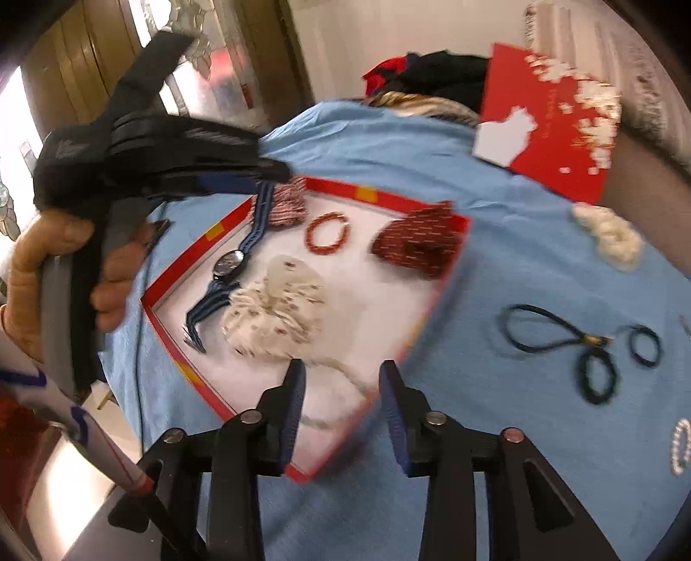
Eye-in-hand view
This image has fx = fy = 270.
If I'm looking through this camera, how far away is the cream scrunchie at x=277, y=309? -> The depth is 182 mm.
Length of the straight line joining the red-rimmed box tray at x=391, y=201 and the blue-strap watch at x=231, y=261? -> It comes to 183 mm.
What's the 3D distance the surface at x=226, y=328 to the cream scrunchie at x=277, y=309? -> approx 44 mm
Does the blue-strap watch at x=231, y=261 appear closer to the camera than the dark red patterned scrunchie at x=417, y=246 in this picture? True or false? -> false
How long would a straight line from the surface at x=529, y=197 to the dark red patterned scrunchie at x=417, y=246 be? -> Looks like 256 mm.
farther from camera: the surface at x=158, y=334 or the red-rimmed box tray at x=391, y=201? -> The red-rimmed box tray at x=391, y=201.
